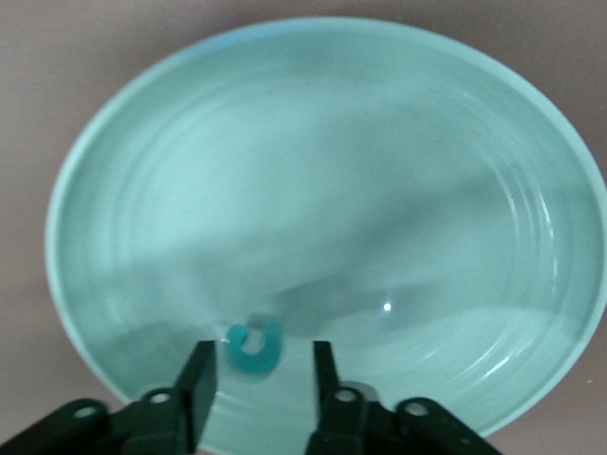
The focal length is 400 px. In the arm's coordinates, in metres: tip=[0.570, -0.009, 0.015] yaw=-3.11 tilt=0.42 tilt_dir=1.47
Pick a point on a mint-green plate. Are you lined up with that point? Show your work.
Mint-green plate: pixel (357, 181)
Going straight down, the gripper lands at: (266, 336)
Error right in the image ≈ 0.035 m
Error up in the image ≈ 0.074 m
Image right, in the arm's axes = (cos(yaw), sin(yaw)) = (cos(-3.11), sin(-3.11)) = (-1.000, -0.032)
Image up, in the arm's axes = (-sin(yaw), cos(yaw)) = (0.032, -1.000)
Move = error right · image right + error up · image up = 0.035 · (-1.000, -0.032) + 0.074 · (0.032, -1.000) = (-0.033, -0.075) m
Goal = tip + move = (0.570, -0.009) + (-0.033, -0.075) = (0.537, -0.084) m
Length of the move = √((-0.033)² + (-0.075)²) = 0.082 m
Lined up (within 0.02 m)? 0.082 ≥ 0.02, so no
